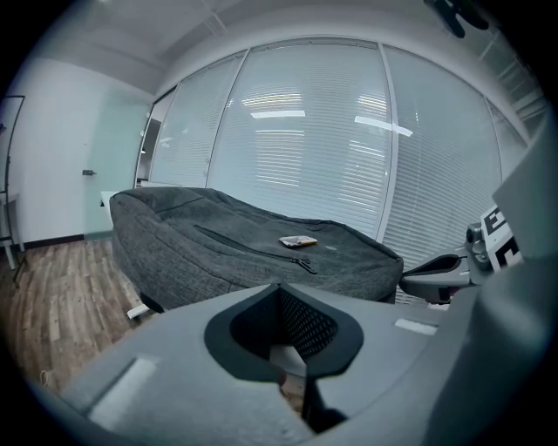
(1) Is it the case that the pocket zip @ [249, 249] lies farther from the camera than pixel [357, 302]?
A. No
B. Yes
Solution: B
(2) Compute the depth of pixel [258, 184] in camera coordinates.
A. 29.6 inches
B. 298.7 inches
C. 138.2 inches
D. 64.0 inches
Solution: A
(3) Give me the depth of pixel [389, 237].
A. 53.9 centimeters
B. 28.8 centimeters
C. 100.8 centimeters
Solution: A
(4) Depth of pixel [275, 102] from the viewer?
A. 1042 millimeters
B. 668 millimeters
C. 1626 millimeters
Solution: B
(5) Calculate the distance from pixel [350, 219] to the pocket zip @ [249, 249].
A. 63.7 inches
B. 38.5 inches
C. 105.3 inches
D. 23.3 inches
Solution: D
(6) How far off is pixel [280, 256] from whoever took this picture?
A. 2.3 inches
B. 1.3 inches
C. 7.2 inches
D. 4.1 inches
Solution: C
